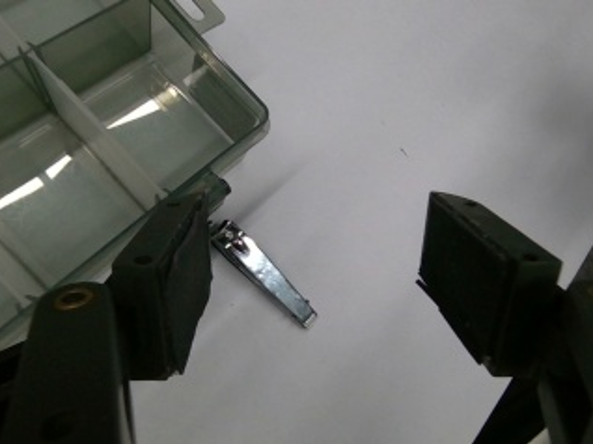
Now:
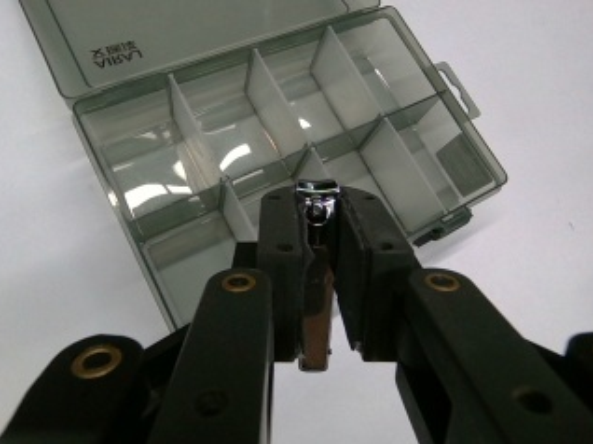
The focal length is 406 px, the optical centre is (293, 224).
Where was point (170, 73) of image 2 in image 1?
out of view
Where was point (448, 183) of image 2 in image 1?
[218, 132]
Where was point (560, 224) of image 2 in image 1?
[390, 152]
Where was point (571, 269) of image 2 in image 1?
[412, 209]
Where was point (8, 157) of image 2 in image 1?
out of view
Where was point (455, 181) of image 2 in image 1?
[224, 128]
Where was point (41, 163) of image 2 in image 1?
out of view
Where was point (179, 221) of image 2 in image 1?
out of view
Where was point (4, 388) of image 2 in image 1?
out of view
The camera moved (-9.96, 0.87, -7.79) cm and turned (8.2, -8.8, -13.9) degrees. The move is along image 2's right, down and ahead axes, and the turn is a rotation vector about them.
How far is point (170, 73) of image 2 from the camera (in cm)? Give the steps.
In image 1: out of view, so can't triangulate
Depth ≈ 20.4 cm
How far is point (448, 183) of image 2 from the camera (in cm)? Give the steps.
In image 1: (218, 132)
Lens distortion: small
Without the rotation = (218, 132) rotated by (-8.2, 8.8, 13.9) degrees = (298, 185)
Disparity in x = 298 - 448 = -150 px
Pixels from centre = 298 - 293 = 5 px
Depth = (focal length · move right - pixels from centre · move ahead) / disparity = (406 · (-9.96) - 5 · (-7.79)) / (-150) = (-4043.76 - (-38.95)) / (-150) = -4004.81 / (-150) = 26.7 cm
